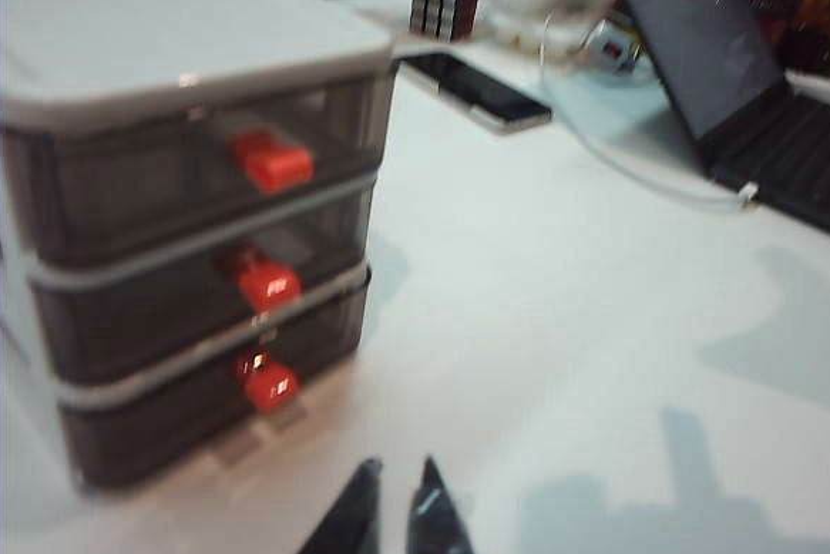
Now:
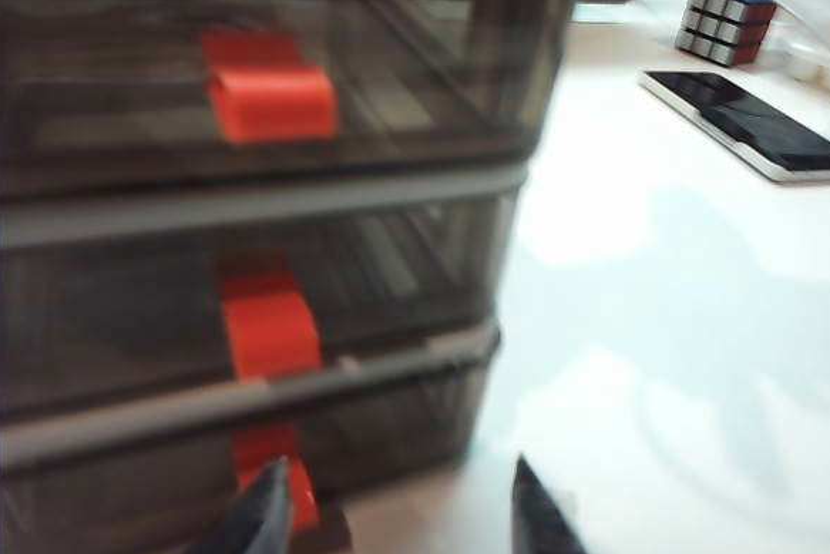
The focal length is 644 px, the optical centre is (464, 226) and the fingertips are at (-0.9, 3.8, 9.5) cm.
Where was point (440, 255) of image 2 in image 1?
[322, 229]
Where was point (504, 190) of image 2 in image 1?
[367, 185]
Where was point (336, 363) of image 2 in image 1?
[291, 301]
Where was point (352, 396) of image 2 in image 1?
[299, 320]
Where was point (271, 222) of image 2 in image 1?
[263, 227]
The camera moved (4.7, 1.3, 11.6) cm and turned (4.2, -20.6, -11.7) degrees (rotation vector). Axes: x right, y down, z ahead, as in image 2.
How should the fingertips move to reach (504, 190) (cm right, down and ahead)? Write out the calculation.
Match in image 1: (367, 185)
Lens distortion: small
With the camera's turn undone = (367, 185) rotated by (-4.2, 20.6, 11.7) degrees = (605, 237)
Parallax in x = 605 - 504 = 101 px
Pixels from centre = 605 - 464 = 141 px
Depth = (focal length · move right - pixels from centre · move ahead) / parallax = (644 · 4.7 - 141 · 11.6) / 101 = (3026.8 - 1635.6) / 101 = 1391.2 / 101 = 13.8 cm
Right of the camera = (x - centre x) · depth / focal length = (504 - 464) · 13.8 / 644 = 0.9 cm
Down from the camera = (y - centre y) · depth / focal length = (190 - 226) · 13.8 / 644 = -0.8 cm
Offset = (right, down, depth) - fingertips = (0.9, -0.8, 13.8) - (-0.9, 3.8, 9.5) = (1.8, -4.6, 4.3) cm
Between the fingers? no
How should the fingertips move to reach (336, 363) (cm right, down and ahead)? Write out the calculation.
Match in image 1: (291, 301)
Lens distortion: small
With the camera's turn undone = (291, 301) rotated by (-4.2, 20.6, 11.7) degrees = (509, 334)
Parallax in x = 509 - 336 = 173 px
Pixels from centre = 509 - 464 = 45 px
Depth = (focal length · move right - pixels from centre · move ahead) / parallax = (644 · 4.7 - 45 · 11.6) / 173 = (3026.8 - 522) / 173 = 2504.8 / 173 = 14.5 cm
Right of the camera = (x - centre x) · depth / focal length = (336 - 464) · 14.5 / 644 = -2.9 cm
Down from the camera = (y - centre y) · depth / focal length = (363 - 226) · 14.5 / 644 = 3.1 cm
Offset = (right, down, depth) - fingertips = (-2.9, 3.1, 14.5) - (-0.9, 3.8, 9.5) = (-2.0, -0.7, 5.0) cm
Between the fingers? no
